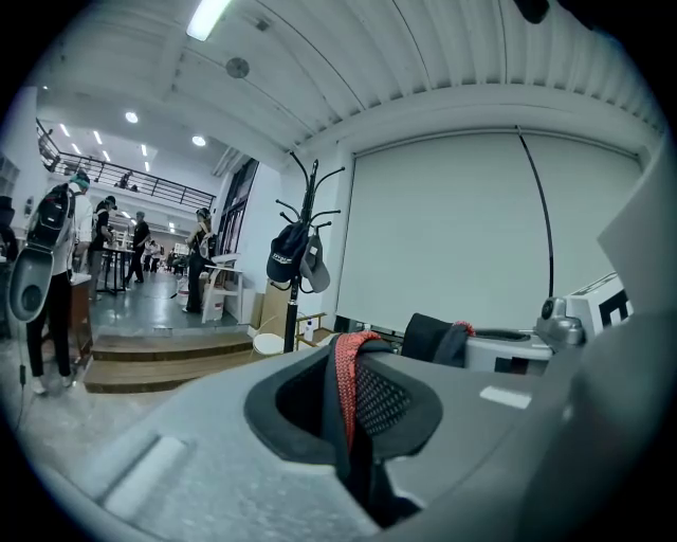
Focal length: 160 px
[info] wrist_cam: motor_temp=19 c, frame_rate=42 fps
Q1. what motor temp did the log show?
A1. 19 c

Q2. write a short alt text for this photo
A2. fisheye view of a busy white-walled workspace with caps hanging on a black stand.

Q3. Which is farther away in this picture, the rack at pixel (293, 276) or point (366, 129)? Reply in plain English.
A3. Point (366, 129) is further away.

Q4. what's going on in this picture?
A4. a fisheye view of a bright indoor space with a smooth grey surface holding a dark recessed opening and a red and black strap up front, a stand with caps behind it, and people standing around on the left.

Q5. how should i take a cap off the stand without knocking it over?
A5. steady the pole and lift the cap gently off its hook

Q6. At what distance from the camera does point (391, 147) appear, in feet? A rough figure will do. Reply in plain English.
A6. Estimated at 5 feet.

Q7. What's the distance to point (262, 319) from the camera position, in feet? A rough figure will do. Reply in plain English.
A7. Roughly 6 feet from the viewpoint.

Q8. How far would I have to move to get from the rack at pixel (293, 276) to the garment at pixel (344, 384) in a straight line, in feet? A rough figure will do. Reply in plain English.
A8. About 2 feet, straight-line.

